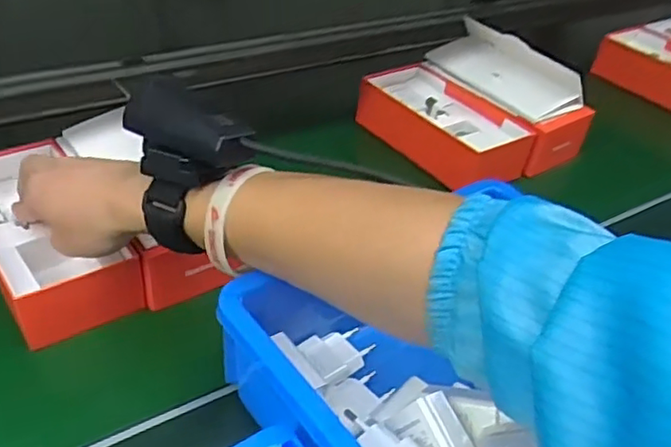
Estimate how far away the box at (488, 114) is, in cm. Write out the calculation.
Edge pixels: (384, 71), (551, 169)
Real size ~ 21.1 cm
Apparent size = sqrt((551 - 384)**2 + (169 - 71)**2) = 194 px
Focal length ~ 620 px
Distance = focal length * real size / apparent size = 620 * 21.1 / 194 = 67.4 cm
